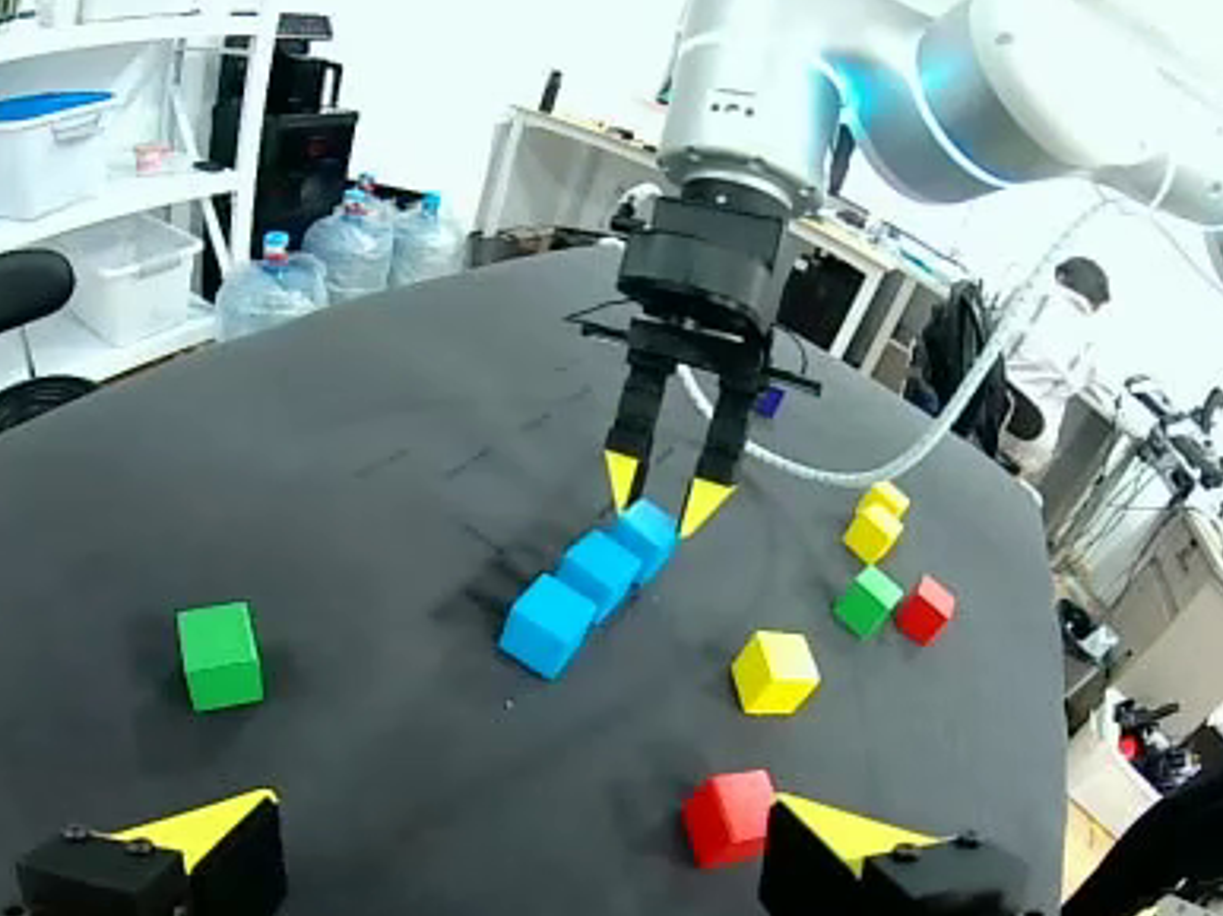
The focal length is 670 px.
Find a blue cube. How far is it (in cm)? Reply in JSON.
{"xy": [549, 616], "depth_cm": 29.4}
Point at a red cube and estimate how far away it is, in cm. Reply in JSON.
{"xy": [727, 812], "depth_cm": 24.0}
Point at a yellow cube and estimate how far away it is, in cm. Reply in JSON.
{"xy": [777, 673], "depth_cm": 30.2}
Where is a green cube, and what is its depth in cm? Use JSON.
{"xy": [220, 654], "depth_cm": 23.7}
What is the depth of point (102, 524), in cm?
29.9
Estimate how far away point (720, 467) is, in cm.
34.1
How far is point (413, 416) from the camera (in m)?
0.433
